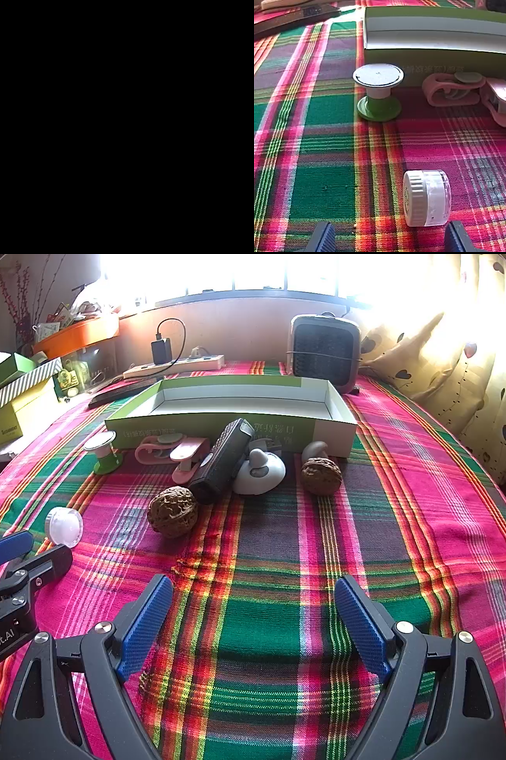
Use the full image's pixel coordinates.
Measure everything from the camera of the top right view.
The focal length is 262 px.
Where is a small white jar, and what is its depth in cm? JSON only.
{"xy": [426, 197], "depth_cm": 11.3}
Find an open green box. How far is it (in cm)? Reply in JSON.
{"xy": [474, 43], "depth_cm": 28.5}
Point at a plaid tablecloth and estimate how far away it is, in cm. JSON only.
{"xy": [262, 170], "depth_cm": 15.4}
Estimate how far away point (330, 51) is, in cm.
26.7
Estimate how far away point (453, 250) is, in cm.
10.3
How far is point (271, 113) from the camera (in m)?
0.194
